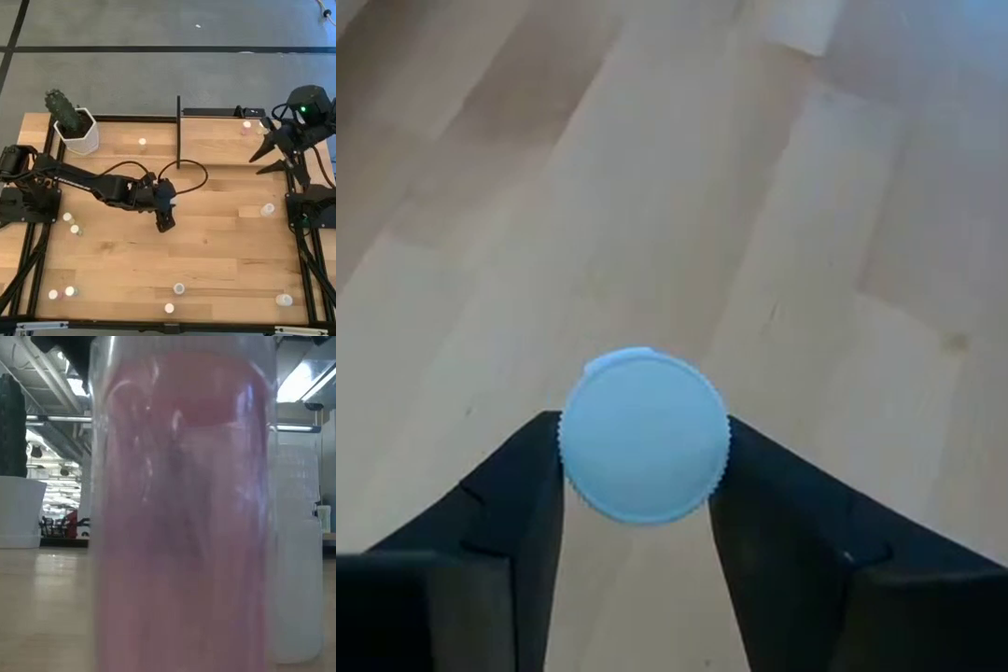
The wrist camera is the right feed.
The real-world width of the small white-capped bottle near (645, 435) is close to 26 mm.
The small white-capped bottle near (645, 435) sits 91 mm from the camera.
